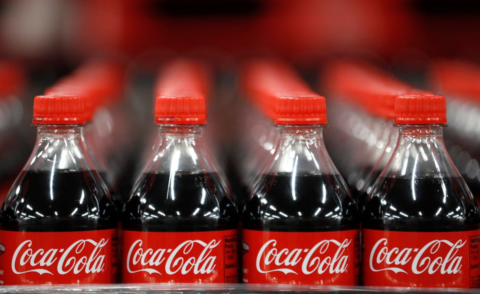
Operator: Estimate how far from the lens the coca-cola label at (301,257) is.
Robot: 554mm
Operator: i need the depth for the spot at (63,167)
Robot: 589mm
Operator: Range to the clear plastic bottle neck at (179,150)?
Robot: 602mm
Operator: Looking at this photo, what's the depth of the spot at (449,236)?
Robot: 555mm
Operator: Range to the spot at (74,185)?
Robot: 579mm
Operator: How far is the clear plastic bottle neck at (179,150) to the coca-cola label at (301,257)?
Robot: 103mm
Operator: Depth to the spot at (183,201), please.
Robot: 571mm
